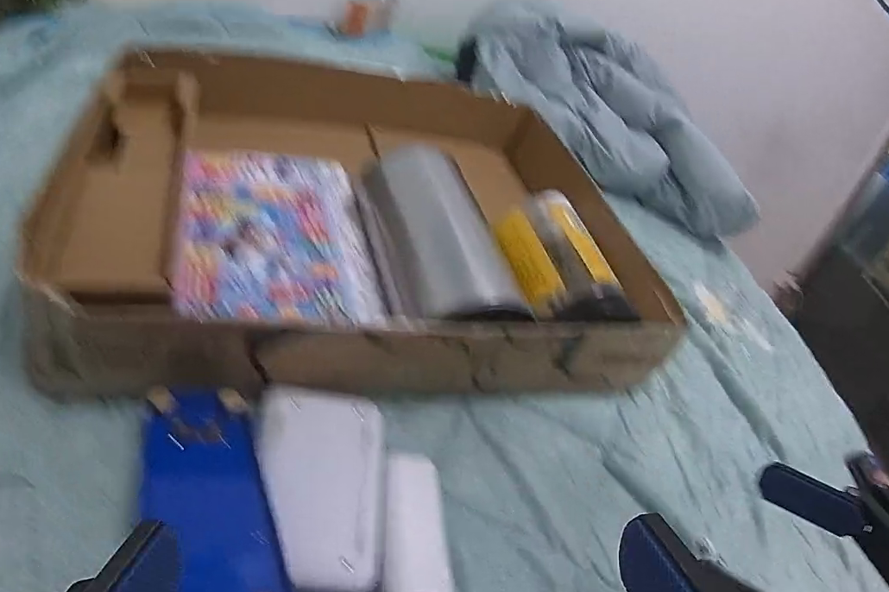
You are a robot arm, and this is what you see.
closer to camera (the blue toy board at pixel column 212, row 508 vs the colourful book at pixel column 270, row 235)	the blue toy board
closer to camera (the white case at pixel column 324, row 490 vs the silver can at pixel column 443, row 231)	the white case
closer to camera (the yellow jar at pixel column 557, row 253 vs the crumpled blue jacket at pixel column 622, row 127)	the yellow jar
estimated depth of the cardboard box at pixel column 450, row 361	12.3 inches
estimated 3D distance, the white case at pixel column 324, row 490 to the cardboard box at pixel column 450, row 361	4.2 inches
